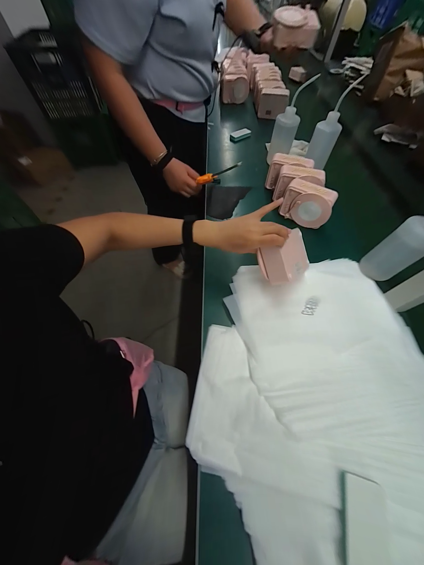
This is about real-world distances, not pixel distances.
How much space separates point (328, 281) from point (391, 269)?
13.1 cm

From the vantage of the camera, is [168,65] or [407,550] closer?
[407,550]

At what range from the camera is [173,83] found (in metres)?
0.556

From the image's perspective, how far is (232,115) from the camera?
1.013 meters

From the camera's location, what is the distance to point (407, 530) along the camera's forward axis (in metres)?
0.225

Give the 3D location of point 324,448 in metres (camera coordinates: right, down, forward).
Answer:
(0.155, 0.228, 0.272)

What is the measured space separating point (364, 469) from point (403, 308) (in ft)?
1.047

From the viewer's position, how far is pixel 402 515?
22.8 centimetres

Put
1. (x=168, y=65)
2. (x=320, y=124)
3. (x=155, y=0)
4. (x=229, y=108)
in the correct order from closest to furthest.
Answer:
(x=155, y=0) < (x=168, y=65) < (x=320, y=124) < (x=229, y=108)

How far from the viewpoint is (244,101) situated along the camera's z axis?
101.2 cm

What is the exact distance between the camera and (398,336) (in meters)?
0.394

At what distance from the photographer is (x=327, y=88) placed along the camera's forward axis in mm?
1385

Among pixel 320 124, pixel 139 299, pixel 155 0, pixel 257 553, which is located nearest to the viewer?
pixel 257 553

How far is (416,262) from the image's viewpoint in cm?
42.4

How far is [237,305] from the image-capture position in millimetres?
436

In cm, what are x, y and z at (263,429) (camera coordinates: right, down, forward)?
(7.9, 22.6, 30.2)

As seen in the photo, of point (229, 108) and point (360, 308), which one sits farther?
point (229, 108)

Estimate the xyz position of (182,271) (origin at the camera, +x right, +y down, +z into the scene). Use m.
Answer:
(-0.196, -0.070, 1.304)

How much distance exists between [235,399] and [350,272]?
399 millimetres

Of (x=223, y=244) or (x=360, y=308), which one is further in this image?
(x=360, y=308)

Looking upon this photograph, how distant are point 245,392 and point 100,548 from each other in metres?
0.355

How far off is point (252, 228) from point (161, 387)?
1.325 feet

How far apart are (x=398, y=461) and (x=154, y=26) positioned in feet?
2.966
